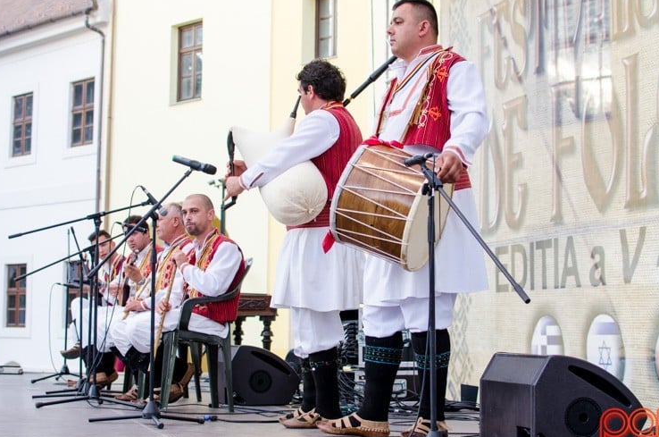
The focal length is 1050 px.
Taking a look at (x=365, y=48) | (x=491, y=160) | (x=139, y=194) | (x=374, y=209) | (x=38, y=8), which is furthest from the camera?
(x=38, y=8)

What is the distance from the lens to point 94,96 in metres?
18.9

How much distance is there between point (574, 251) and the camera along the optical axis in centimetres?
635

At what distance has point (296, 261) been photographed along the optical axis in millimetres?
4911

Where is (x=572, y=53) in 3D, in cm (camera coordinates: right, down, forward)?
(150, -102, 648)

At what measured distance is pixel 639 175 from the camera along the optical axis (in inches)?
224

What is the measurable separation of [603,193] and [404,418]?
1.74m

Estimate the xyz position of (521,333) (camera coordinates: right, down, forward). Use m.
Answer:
(1.28, 0.76, 7.01)

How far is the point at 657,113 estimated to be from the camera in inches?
219

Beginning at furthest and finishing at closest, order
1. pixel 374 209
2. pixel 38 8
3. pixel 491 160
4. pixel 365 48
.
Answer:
pixel 38 8
pixel 365 48
pixel 491 160
pixel 374 209

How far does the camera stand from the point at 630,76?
5849mm

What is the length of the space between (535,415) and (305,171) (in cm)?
157

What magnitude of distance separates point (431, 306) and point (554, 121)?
3362 millimetres

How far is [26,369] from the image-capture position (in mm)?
18667

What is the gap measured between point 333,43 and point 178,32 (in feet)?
11.7

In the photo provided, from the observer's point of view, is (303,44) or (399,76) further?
(303,44)

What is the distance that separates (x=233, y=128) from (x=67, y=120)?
15.0m

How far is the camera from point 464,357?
791 cm

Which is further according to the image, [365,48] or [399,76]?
[365,48]

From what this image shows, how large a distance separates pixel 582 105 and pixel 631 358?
156 centimetres

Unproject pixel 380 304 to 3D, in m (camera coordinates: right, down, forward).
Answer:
(0.21, 0.35, 4.28)

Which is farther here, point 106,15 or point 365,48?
point 106,15

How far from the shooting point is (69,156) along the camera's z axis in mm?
19135
